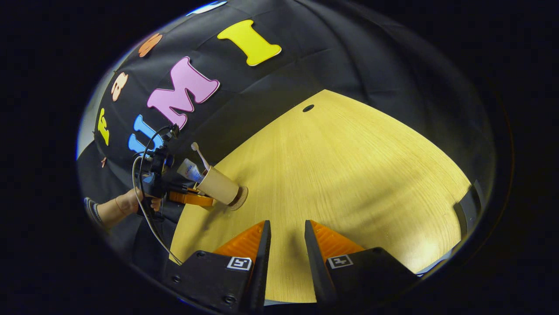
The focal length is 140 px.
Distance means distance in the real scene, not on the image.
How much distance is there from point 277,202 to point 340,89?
634 mm

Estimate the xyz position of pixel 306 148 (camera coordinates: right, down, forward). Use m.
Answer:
(0.064, -0.036, 0.338)

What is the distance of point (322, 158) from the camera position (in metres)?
0.27

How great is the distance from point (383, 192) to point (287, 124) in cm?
46.1

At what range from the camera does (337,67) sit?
1.538ft

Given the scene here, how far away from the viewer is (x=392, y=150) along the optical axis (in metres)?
0.17

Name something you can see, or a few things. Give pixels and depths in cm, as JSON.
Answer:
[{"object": "yellow wooden desk", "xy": [349, 175], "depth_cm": 20.3}, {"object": "cup", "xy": [219, 187], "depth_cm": 33.9}, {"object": "round cork coaster", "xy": [241, 198], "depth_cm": 36.3}]

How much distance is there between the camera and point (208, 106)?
0.56 metres

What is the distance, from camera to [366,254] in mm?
61

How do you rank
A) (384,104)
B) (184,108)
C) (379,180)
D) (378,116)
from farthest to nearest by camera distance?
(184,108), (384,104), (378,116), (379,180)

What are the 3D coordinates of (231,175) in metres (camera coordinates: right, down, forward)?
(-0.202, 0.066, 0.554)

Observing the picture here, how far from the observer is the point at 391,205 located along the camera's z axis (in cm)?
12.5

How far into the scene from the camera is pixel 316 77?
0.53 metres

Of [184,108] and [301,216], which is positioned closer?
[301,216]

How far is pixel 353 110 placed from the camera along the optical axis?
310 mm

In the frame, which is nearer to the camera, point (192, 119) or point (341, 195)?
point (341, 195)

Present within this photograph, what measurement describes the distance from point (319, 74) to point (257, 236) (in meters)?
0.70

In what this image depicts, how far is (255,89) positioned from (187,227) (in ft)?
2.69
